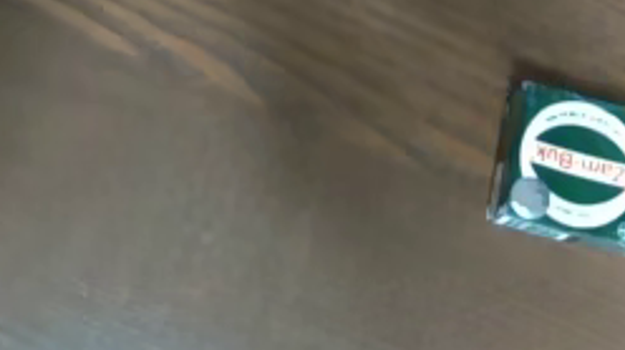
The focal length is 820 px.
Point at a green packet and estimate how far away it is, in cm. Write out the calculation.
Position in the image: (573, 139)
Opposite edges: (561, 240), (587, 99)
Apparent size = √((587 - 561)² + (240 - 99)²) = 143 px
Physical size ≈ 6.3 cm
Distance from the camera = focal length · physical size / apparent size = 820 · 6.3 / 143 = 36.1 cm
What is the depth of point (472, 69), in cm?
39.4
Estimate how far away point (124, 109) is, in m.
0.369
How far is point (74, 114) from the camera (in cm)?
36.6
